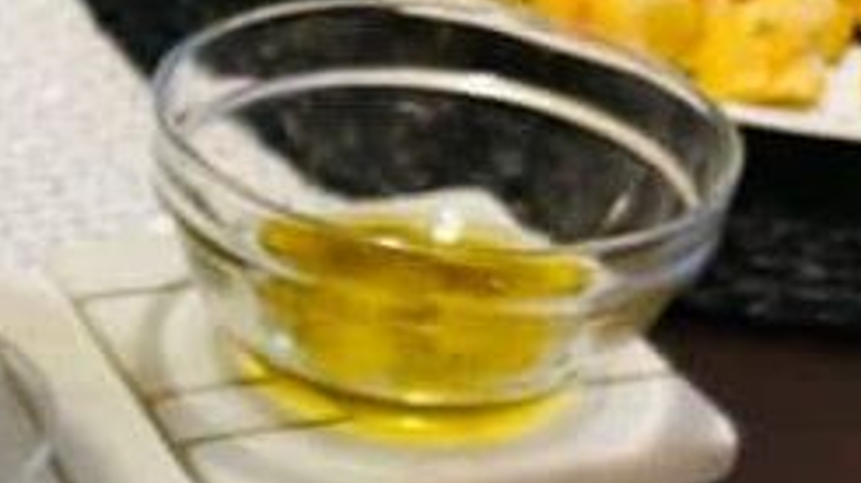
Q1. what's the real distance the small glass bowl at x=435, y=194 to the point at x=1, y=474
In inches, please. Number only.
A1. 5

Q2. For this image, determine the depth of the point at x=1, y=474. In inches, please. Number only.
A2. 25

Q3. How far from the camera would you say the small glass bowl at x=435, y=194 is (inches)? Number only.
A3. 28

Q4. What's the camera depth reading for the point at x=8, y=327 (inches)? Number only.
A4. 27

